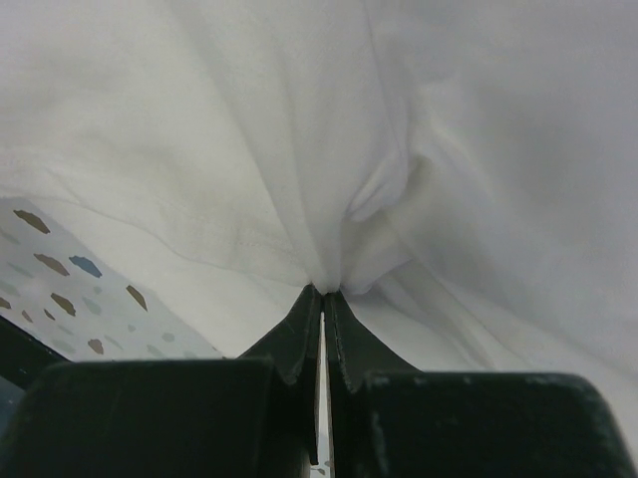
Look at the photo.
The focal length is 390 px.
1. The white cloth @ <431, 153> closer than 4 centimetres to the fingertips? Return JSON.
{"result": false}
